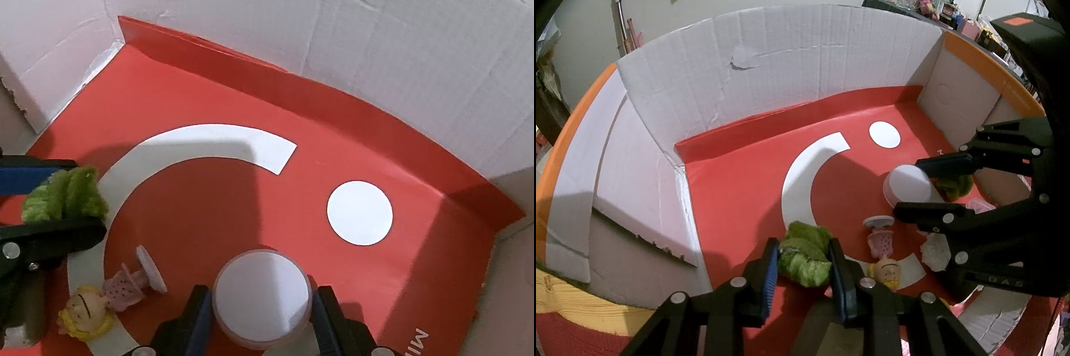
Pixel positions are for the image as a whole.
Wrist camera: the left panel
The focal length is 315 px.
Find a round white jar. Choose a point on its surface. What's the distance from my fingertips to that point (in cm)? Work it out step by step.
Where the fingertips would meet: pixel (262, 302), depth ≈ 12.9 cm
Round white jar: pixel (262, 304), depth ≈ 10.8 cm
Forward = object depth - fingertip depth = 10.8 - 12.9 = -2.1 cm
Right of the fingertips ≈ 0.0 cm
Down from the fingertips ≈ -0.5 cm
Distance = sqrt(forward^2 + right^2 + down^2) = sqrt((-2.1)^2 + 0.0^2 + (-0.5)^2) = 2.2 cm
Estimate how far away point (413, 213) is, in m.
0.137
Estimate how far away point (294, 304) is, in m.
0.107
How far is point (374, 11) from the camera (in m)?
0.098
